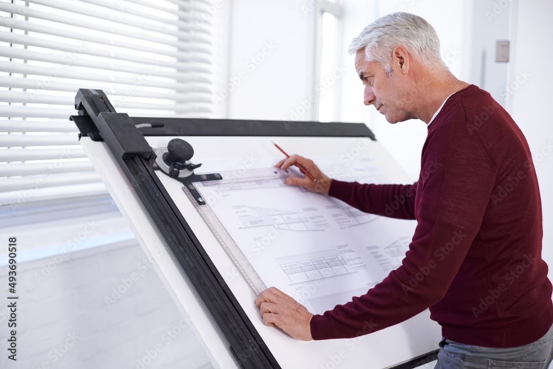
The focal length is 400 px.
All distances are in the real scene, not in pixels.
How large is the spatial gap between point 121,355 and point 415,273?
1210 mm

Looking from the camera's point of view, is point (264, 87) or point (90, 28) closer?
point (90, 28)

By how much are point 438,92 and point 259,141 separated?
1.86 feet

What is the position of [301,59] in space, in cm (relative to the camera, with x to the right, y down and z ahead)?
(14, -70, 226)

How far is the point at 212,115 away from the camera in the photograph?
6.67 feet

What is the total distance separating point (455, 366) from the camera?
2.86ft

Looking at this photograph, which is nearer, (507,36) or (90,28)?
(90,28)

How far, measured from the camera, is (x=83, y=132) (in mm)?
979

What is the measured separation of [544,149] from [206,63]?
1811 mm

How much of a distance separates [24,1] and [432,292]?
4.93ft

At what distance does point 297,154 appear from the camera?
1322 mm

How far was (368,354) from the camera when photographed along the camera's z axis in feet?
2.97

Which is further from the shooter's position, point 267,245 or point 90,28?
point 90,28

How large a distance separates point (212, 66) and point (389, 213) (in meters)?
1.23

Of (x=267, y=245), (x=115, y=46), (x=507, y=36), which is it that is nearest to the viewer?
(x=267, y=245)

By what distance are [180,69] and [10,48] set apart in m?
0.75

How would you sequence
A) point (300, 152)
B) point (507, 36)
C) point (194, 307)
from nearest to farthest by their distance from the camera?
point (194, 307), point (300, 152), point (507, 36)

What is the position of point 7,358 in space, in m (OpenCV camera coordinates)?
(-0.79, 0.51, 1.18)

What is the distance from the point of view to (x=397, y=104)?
94cm

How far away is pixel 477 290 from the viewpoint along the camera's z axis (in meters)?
0.83

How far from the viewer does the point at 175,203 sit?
0.91 m

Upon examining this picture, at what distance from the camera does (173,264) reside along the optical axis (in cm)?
82

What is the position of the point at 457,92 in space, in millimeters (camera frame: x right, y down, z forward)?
(370, -187, 824)
